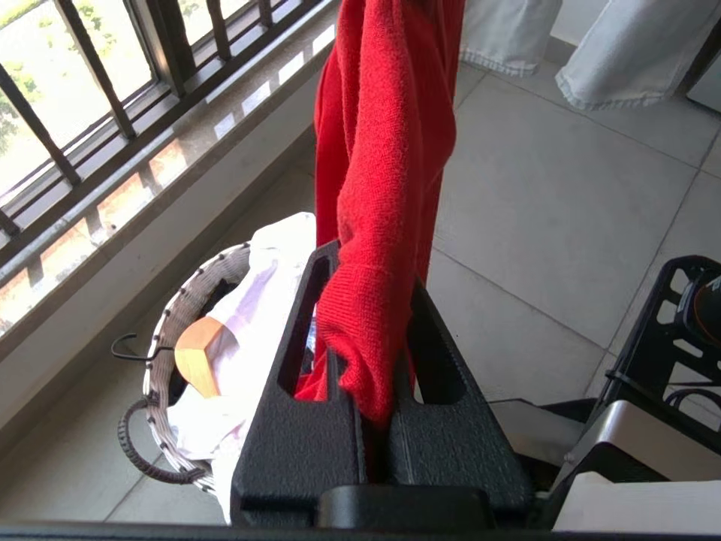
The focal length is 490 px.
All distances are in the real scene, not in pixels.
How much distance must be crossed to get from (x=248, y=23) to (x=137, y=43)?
25.6 centimetres

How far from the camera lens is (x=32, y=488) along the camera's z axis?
33.45 inches

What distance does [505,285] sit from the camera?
44.65 inches

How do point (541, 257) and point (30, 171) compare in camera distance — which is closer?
point (30, 171)

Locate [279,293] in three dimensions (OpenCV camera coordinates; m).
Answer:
(-0.120, 0.034, 0.707)

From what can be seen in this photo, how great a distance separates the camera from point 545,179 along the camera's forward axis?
4.212 ft

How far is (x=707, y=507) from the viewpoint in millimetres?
320

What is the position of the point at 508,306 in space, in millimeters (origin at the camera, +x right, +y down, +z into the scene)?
(321, 79, 1109)

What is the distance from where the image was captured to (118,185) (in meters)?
0.88

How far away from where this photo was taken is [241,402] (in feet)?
2.14

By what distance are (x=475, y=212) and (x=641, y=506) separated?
91.2cm

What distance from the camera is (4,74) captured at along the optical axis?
25.55 inches

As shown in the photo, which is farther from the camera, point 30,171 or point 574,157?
point 574,157

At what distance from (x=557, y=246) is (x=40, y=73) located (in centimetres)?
109.3

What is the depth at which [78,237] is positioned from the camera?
826mm

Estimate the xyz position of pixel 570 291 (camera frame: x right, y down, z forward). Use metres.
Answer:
(0.461, 0.046, 1.129)

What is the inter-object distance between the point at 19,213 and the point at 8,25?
288 mm

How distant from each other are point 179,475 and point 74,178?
53.0cm

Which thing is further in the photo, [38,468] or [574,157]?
[574,157]

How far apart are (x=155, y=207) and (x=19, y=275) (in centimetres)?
25.9

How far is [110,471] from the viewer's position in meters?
0.87
